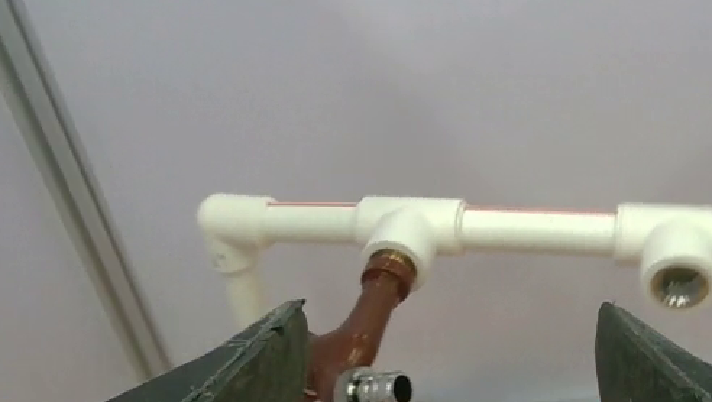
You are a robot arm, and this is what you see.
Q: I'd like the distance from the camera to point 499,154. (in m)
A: I'd estimate 0.59 m.
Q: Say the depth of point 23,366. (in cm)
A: Point 23,366 sits about 64 cm away.
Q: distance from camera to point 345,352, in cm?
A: It's roughly 28 cm from the lens.
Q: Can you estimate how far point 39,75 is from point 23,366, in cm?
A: The distance is about 27 cm.
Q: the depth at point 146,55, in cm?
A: About 57 cm.
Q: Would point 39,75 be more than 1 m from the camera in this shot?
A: no
